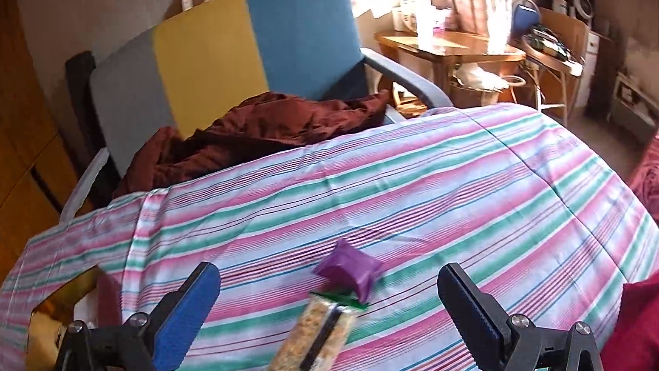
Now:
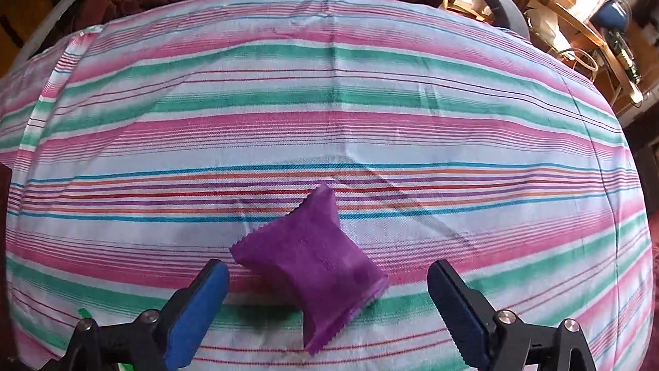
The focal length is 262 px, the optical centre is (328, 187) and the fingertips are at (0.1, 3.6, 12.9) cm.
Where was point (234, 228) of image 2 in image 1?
[309, 269]
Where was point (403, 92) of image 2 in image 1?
[368, 188]
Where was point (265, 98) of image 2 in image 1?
[303, 213]
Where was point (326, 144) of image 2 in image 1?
[338, 224]
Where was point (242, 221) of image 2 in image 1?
[312, 265]
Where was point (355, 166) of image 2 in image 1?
[355, 228]
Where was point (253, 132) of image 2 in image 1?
[302, 229]
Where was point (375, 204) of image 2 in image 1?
[369, 240]
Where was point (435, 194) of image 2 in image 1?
[397, 226]
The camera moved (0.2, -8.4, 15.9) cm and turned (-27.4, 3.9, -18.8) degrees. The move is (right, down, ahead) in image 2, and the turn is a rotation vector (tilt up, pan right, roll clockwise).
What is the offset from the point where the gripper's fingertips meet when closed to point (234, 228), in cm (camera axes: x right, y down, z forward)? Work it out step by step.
Same point in image 1: (309, 269)
Lens distortion: small
Without the rotation = (309, 269) rotated by (27.4, -3.9, 18.8) degrees = (287, 130)
Parallax in y = 130 - 228 = -98 px
Pixels from centre = 130 - 187 = -57 px
Depth = (focal length * move down - pixels from centre * move ahead) / parallax = (262 * (-8.4) - (-57) * 15.9) / (-98) = (-2200.8 - (-906.3)) / (-98) = -1294.5 / (-98) = 13.2 cm
Right of the camera ~ -5.0 cm
Down from the camera ~ 2.2 cm
From the fingertips = (right, down, depth) - fingertips = (-5.0, 2.2, 13.2) - (0.1, 3.6, 12.9) = (-5.1, -1.4, 0.3) cm
Between the fingers? no
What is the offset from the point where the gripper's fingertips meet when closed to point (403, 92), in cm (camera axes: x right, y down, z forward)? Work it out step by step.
Same point in image 1: (368, 188)
Lens distortion: too large to triangulate
Depth ~ 17.6 cm
Right of the camera ~ 5.4 cm
Down from the camera ~ -6.8 cm
From the fingertips = (right, down, depth) - fingertips = (5.4, -6.8, 17.6) - (0.1, 3.6, 12.9) = (5.3, -10.4, 4.7) cm
Between the fingers? no
